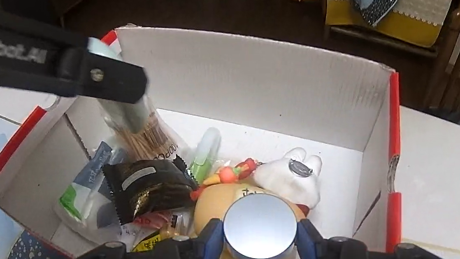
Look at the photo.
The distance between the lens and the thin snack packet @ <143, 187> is 0.212 m.
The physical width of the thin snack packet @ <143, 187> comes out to 0.040 m.
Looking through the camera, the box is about 0.293 m away.
